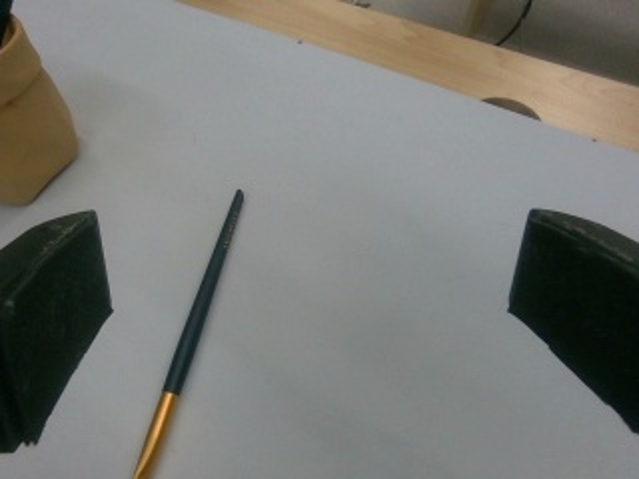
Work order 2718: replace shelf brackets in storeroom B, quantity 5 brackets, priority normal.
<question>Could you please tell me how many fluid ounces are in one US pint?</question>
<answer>There are 16 US fluid ounces in one US pint.</answer>
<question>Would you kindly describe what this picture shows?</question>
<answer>A slim dark-handled tool with a gold-coloured section lies on a pale surface between two dark gripper fingers, with part of a tan container at the upper left and a wooden strip along the top.</answer>
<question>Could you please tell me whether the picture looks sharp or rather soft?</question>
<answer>The picture looks rather soft and slightly grainy, though the main shapes are still clear.</answer>
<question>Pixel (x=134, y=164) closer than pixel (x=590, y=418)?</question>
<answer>no</answer>
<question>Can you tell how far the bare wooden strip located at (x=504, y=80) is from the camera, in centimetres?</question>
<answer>About 33.4 cm from the camera.</answer>
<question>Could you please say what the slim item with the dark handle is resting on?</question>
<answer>On the pale, flat surface.</answer>
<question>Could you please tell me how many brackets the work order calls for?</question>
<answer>The work order calls for 5 brackets.</answer>
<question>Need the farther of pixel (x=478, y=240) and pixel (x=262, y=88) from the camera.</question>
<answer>Pixel (x=262, y=88) is deeper.</answer>
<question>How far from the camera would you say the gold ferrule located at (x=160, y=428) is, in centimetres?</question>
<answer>It's about 16.1 cm away.</answer>
